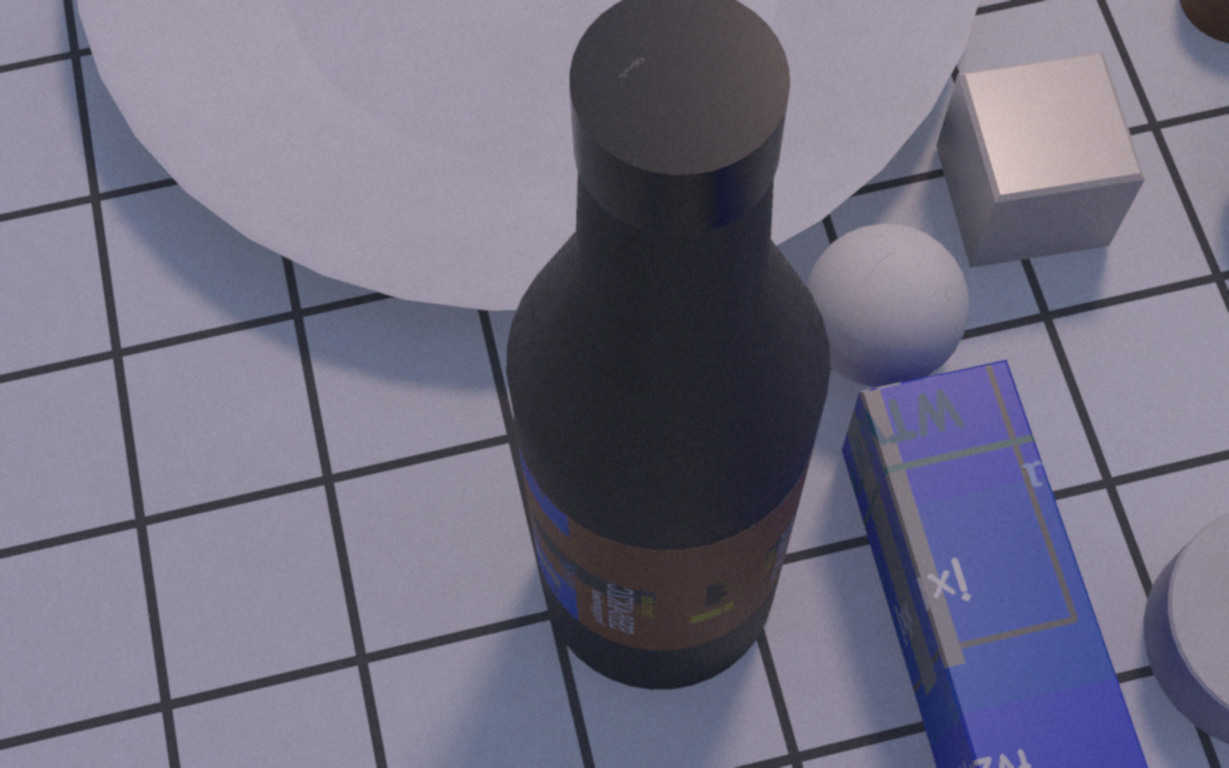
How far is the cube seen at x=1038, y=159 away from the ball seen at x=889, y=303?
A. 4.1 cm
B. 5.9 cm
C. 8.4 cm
B
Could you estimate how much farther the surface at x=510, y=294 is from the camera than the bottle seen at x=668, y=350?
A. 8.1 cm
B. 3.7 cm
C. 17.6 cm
C
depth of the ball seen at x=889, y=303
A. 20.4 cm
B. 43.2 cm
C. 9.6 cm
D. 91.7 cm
B
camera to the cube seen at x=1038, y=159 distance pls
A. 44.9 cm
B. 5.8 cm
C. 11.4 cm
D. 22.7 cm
A
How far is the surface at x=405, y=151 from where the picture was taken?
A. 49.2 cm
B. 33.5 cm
A
